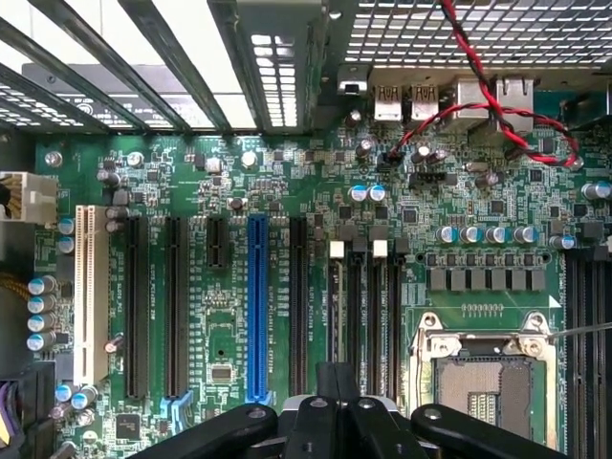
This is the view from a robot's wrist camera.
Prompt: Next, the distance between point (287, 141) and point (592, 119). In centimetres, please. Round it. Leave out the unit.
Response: 15

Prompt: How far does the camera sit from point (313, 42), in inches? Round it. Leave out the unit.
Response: 4

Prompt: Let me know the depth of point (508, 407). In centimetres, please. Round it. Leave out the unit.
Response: 19

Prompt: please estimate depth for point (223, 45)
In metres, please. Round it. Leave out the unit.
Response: 0.11

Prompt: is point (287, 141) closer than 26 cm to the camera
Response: Yes

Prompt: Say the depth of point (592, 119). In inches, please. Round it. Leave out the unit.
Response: 7

